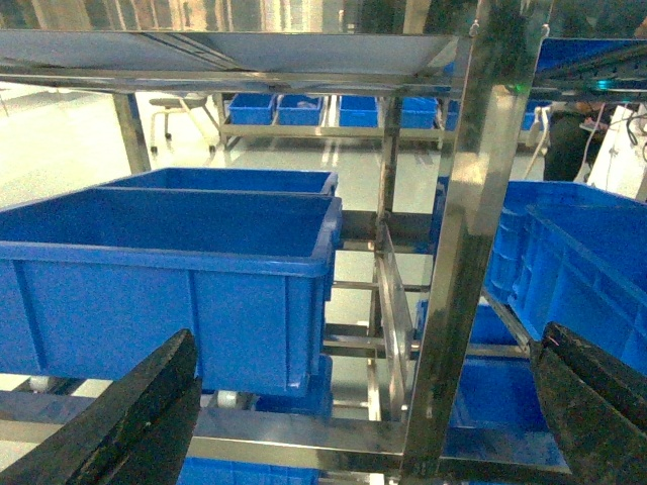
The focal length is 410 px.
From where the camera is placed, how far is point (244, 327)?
0.431m

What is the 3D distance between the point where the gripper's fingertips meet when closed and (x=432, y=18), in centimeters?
19.4

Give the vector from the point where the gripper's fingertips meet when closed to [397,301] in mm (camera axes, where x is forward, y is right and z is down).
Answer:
(618, 104, 63)

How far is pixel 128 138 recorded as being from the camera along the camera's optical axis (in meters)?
1.023

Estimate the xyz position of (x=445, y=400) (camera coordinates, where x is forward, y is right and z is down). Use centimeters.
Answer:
(36.4, 10.0, 13.3)

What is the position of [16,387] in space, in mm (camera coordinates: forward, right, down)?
(484, -378, 161)

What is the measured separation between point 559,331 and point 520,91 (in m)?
0.182

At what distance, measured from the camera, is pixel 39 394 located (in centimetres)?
46.6

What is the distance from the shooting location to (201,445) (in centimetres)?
42.1

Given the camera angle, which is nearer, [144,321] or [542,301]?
[144,321]

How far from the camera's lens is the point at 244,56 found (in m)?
0.377

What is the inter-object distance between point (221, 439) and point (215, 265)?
181 millimetres

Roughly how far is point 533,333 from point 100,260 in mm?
556

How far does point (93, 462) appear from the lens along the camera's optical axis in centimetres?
6.2

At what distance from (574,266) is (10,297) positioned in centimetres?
63.5

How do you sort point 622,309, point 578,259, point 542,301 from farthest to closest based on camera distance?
point 542,301 → point 578,259 → point 622,309

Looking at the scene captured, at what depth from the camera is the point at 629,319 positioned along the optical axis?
372 millimetres

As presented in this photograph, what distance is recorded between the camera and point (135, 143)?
1033 millimetres

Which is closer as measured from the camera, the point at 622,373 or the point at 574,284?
the point at 622,373

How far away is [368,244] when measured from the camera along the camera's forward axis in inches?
42.76

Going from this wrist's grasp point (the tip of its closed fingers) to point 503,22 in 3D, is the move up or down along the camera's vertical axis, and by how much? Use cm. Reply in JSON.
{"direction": "up", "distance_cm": 14.4}

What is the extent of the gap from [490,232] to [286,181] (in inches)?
31.15

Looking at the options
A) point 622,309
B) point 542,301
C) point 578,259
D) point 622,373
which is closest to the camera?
point 622,373

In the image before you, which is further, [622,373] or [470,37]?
[470,37]

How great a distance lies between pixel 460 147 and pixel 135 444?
233 millimetres

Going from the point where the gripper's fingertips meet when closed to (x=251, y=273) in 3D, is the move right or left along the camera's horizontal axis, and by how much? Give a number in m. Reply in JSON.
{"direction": "left", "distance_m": 0.090}

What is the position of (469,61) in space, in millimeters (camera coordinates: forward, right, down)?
(225, 75, -107)
